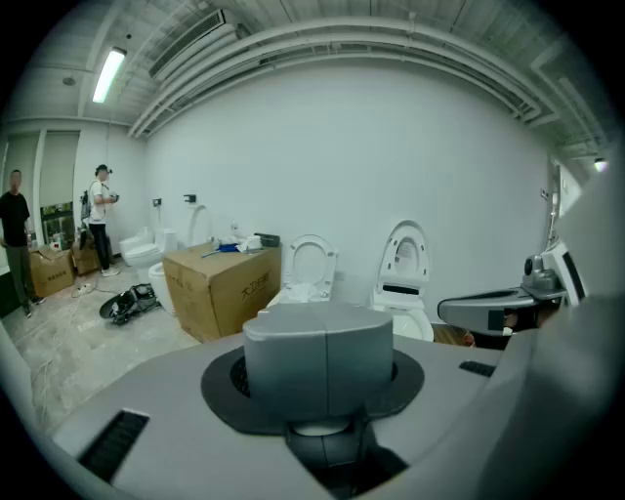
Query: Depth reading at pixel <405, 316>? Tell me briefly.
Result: The picture puts pixel <405, 316> at a depth of 37.6 inches.
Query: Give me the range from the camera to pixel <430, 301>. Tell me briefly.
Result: The range from the camera to pixel <430, 301> is 44.1 inches.
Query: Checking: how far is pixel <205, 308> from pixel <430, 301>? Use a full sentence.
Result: A straight line from pixel <205, 308> to pixel <430, 301> would be 68.5 inches long.
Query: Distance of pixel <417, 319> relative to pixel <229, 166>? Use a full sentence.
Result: Measured in 3D, the distance from pixel <229, 166> to pixel <417, 319> is 87.5 inches.
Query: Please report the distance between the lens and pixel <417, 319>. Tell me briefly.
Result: The distance between the lens and pixel <417, 319> is 34.7 inches.
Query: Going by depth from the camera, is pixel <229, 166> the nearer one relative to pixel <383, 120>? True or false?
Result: False.
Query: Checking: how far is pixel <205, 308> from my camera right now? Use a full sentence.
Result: Seen from the camera, pixel <205, 308> lies at a depth of 26.6 inches.
